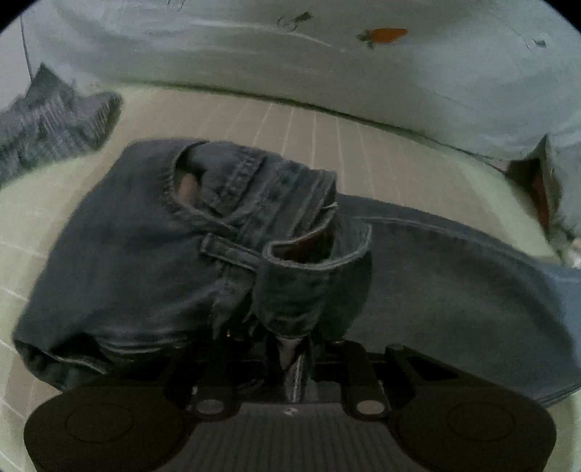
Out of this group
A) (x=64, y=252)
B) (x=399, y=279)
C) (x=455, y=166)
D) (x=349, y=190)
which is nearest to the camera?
(x=64, y=252)

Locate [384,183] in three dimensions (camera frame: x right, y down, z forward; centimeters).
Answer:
(11.8, -10.0, 31.7)

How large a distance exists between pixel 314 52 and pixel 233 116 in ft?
0.53

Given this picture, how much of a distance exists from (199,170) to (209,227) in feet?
0.14

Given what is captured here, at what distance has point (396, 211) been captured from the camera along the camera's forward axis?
0.812 feet

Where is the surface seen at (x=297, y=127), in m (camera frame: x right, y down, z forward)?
(0.009, -0.199, 0.362)

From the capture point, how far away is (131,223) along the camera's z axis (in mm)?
151

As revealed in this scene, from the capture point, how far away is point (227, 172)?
0.541ft

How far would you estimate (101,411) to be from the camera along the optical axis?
4.7 centimetres

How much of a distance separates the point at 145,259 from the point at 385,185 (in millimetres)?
284

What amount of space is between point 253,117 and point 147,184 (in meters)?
0.26

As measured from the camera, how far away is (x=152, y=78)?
15.21 inches

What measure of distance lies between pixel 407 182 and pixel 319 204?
0.22 meters

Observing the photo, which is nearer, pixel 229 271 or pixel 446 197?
pixel 229 271

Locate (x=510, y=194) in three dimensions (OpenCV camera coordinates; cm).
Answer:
(46.4, -14.4, 41.6)

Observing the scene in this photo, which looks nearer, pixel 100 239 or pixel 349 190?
pixel 100 239

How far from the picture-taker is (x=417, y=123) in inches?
16.02

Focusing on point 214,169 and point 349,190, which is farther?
point 349,190

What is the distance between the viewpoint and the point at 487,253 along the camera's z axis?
0.23 meters

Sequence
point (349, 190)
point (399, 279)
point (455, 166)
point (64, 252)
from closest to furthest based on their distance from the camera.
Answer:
point (64, 252) < point (399, 279) < point (349, 190) < point (455, 166)

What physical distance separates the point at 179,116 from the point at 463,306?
43.2 cm

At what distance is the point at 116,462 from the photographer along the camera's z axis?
3.3 centimetres

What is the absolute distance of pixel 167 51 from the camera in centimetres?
32.6
